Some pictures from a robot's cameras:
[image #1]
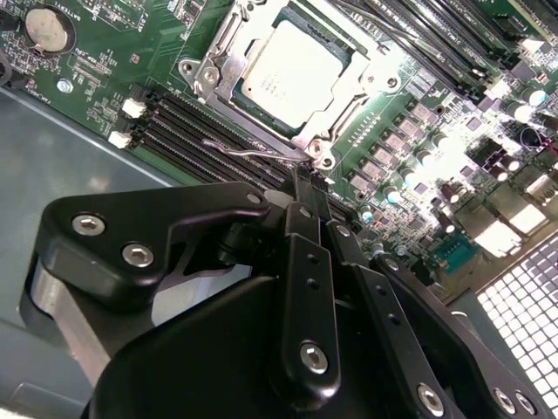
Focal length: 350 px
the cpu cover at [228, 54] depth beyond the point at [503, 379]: 90 millimetres
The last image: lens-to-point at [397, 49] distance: 175 millimetres
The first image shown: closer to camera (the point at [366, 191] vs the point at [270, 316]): the point at [270, 316]
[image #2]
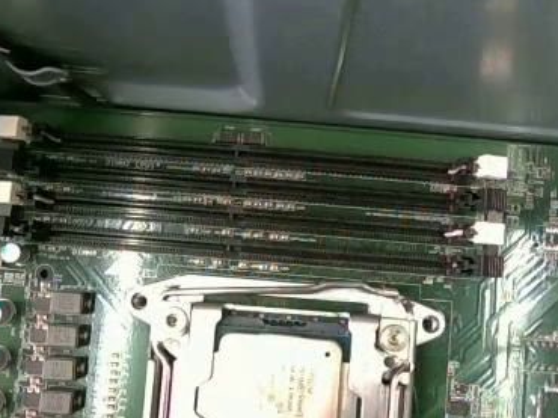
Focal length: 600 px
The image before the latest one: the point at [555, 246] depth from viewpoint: 184 millimetres
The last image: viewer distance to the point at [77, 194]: 196 millimetres
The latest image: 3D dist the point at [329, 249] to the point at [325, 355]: 34 millimetres
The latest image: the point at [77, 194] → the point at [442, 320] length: 125 millimetres
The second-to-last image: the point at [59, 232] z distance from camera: 67 millimetres
